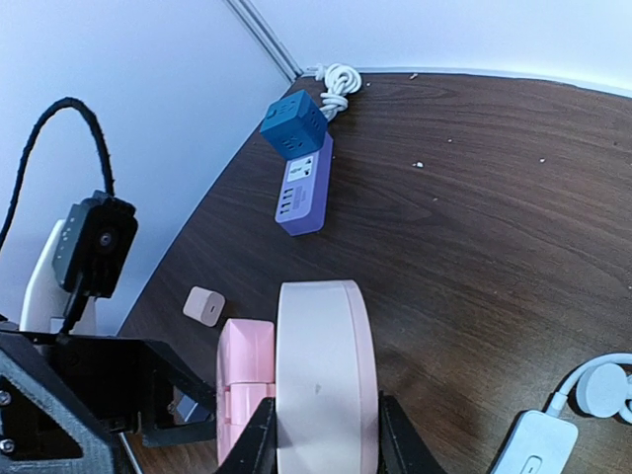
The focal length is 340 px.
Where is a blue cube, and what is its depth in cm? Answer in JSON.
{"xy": [294, 123], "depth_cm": 38.2}
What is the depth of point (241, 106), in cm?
63.1
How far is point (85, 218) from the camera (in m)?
0.135
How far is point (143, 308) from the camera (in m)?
0.505
